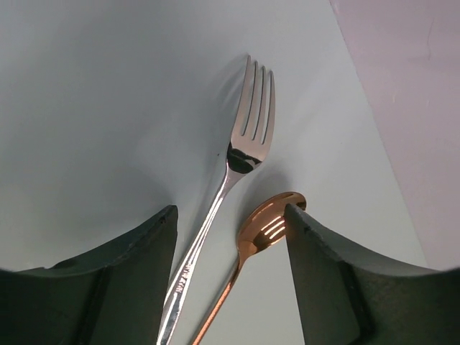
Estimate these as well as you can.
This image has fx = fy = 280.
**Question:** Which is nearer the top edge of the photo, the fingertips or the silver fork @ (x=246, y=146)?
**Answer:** The silver fork @ (x=246, y=146) is nearer the top of the photo than the fingertips.

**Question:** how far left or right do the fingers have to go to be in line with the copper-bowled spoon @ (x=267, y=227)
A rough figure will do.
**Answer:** 2 cm right, more or less.

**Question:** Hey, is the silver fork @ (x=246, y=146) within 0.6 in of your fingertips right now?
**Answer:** no

